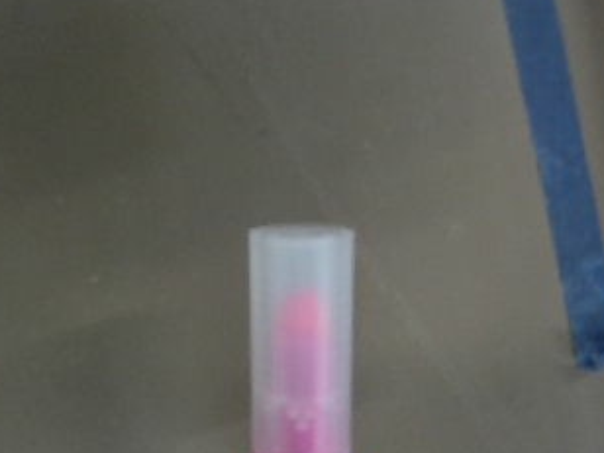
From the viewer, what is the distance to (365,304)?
0.580 ft

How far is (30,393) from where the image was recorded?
16.8 cm

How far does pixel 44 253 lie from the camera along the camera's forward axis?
16.6cm

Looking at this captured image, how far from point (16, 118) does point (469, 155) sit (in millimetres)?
85

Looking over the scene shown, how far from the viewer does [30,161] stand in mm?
164

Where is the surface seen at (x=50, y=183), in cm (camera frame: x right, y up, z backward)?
(-4.6, 0.8, -16.5)

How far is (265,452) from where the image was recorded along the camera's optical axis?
0.470 feet

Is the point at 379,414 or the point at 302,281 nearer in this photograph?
the point at 302,281

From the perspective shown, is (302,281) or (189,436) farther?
(189,436)

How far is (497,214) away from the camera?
17.9 cm

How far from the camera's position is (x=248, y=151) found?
0.559 ft

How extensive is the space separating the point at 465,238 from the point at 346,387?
0.150ft

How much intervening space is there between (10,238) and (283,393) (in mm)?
60

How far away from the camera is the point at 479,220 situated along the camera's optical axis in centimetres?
17.9

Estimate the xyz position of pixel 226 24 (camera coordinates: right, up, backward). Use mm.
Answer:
(-14, 37, -167)

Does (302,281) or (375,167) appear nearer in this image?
(302,281)

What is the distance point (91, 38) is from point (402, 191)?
0.211 feet

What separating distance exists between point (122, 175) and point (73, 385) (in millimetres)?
41

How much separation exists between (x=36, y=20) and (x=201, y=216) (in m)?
0.046

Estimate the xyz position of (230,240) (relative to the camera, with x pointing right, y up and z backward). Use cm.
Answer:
(-1.4, -0.3, -17.1)

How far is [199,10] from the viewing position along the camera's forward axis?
16.6cm
